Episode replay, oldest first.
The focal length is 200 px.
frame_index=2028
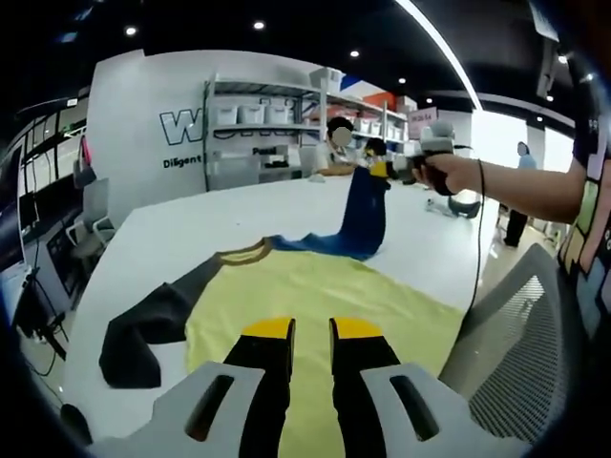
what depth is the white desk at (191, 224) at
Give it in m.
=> 0.594
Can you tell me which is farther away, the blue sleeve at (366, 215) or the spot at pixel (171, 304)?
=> blue sleeve at (366, 215)
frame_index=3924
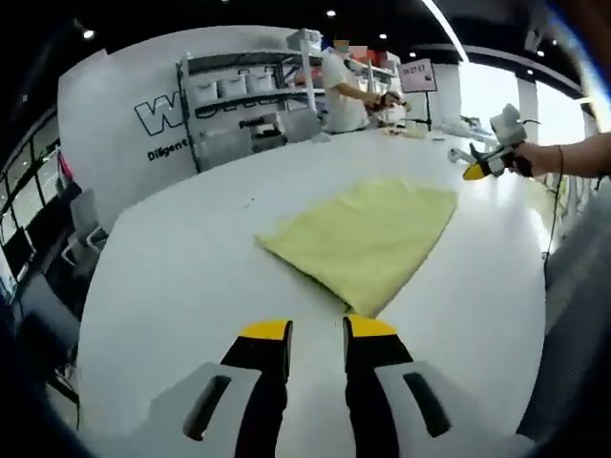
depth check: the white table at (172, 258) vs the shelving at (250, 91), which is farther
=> shelving
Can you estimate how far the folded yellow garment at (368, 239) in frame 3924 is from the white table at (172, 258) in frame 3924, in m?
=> 0.333
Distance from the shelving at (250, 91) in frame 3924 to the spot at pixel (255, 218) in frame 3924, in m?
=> 2.153
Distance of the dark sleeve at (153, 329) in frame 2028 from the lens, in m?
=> 0.194
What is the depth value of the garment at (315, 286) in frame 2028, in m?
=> 0.334
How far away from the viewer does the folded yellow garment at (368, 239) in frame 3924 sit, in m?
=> 0.280
